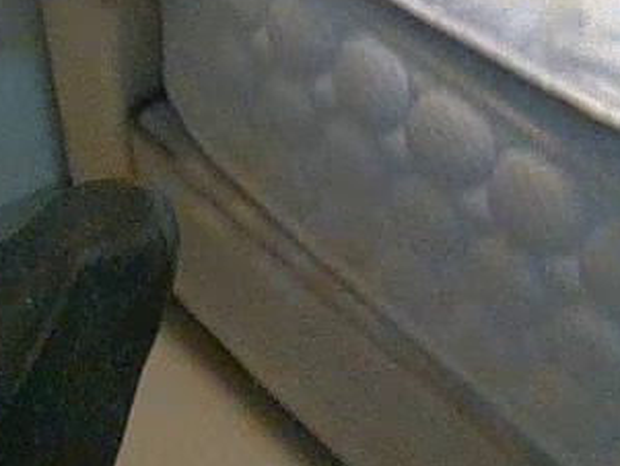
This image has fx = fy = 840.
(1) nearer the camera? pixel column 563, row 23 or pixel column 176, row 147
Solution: Going with pixel column 563, row 23.
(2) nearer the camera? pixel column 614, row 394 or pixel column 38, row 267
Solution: Going with pixel column 38, row 267.
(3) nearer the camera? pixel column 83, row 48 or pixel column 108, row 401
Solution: Going with pixel column 108, row 401.
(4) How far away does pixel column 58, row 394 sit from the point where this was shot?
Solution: Approximately 7.2 cm.
